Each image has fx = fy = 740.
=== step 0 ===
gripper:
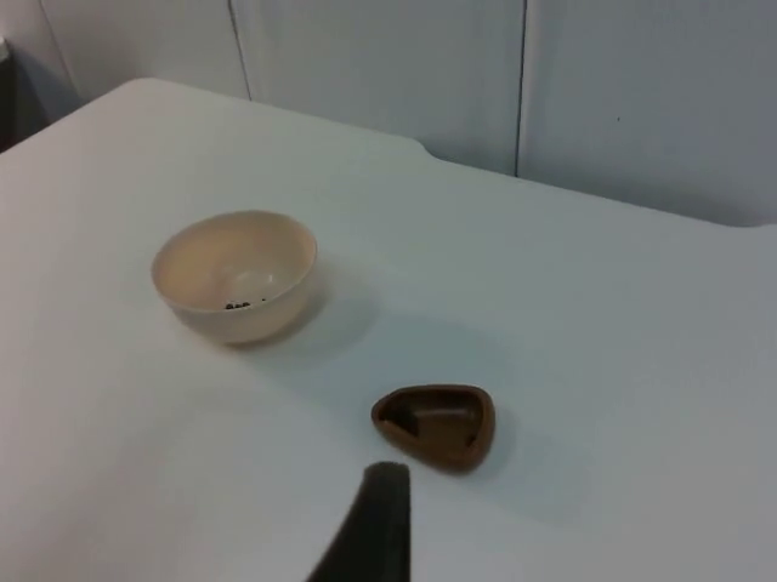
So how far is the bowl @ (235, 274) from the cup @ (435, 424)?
264 millimetres
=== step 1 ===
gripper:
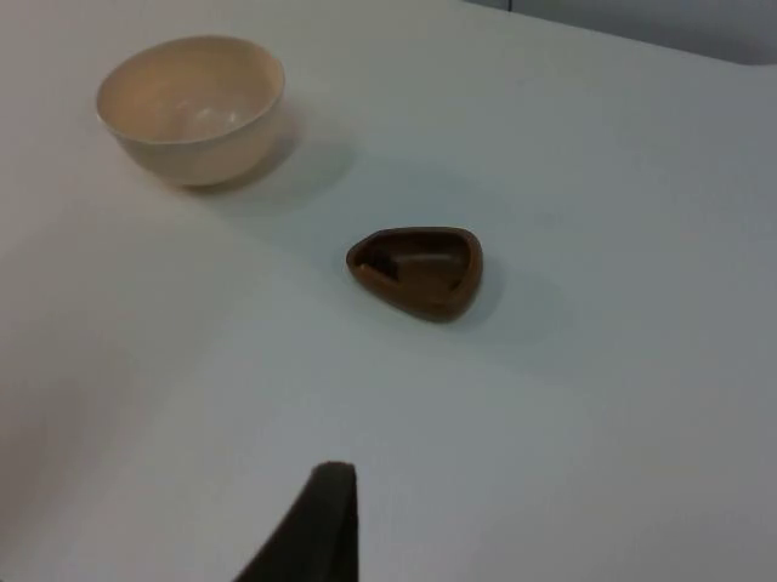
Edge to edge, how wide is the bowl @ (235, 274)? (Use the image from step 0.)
139 millimetres
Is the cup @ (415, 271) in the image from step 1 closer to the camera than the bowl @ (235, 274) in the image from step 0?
yes
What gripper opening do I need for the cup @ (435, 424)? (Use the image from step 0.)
89 millimetres
